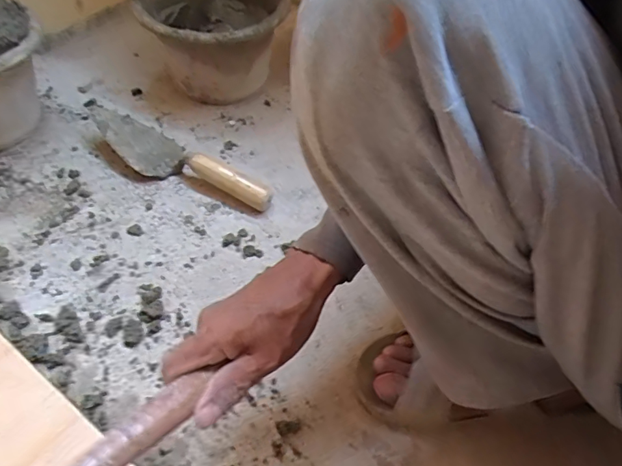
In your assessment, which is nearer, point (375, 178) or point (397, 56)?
point (397, 56)

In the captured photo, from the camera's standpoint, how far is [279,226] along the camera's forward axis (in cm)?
64.8

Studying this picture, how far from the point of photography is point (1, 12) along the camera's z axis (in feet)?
2.13

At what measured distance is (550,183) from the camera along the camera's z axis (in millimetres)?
202

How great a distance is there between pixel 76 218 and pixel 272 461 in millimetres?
422

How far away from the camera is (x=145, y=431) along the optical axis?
301mm

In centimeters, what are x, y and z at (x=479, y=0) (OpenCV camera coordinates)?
(6.1, -8.4, 16.9)

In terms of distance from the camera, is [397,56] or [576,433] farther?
[576,433]

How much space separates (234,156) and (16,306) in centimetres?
36.0

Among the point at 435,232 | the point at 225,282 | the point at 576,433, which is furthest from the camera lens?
the point at 225,282

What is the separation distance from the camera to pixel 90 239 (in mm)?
622

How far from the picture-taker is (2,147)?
2.402 feet

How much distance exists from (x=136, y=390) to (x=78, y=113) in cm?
53.4

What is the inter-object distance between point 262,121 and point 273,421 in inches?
19.64

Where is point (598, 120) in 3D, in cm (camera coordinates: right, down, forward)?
(12.8, -5.0, 20.9)

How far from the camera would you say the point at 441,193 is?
219 mm

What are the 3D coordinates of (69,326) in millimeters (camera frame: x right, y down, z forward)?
(-272, 105, 527)

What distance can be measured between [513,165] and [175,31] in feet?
2.01

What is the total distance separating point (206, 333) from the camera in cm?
33.7

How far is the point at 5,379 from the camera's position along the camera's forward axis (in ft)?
1.51

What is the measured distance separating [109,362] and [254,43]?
0.50 meters

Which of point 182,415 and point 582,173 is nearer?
point 582,173

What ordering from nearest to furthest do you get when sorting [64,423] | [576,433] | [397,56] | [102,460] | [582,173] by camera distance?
[397,56] < [582,173] < [102,460] < [64,423] < [576,433]
